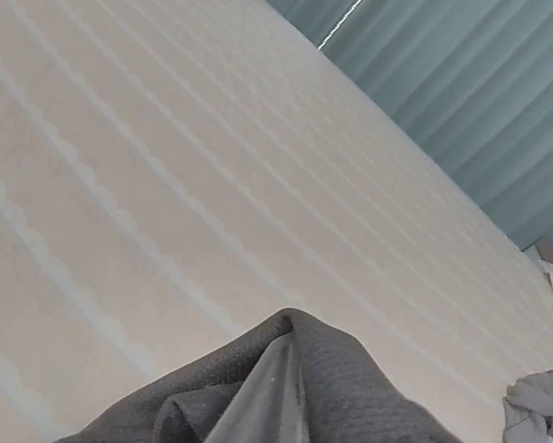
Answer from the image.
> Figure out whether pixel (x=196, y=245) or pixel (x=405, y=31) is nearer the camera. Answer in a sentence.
Comparing pixel (x=405, y=31) with pixel (x=196, y=245), the nearer to the camera is pixel (x=196, y=245).
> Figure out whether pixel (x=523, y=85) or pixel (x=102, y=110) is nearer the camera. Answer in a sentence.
Comparing pixel (x=102, y=110) with pixel (x=523, y=85), the nearer to the camera is pixel (x=102, y=110).
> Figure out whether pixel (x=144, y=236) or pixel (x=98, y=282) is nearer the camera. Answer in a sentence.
Comparing pixel (x=98, y=282) with pixel (x=144, y=236), the nearer to the camera is pixel (x=98, y=282).
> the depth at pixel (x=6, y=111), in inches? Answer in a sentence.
The camera sees pixel (x=6, y=111) at a depth of 11.1 inches.
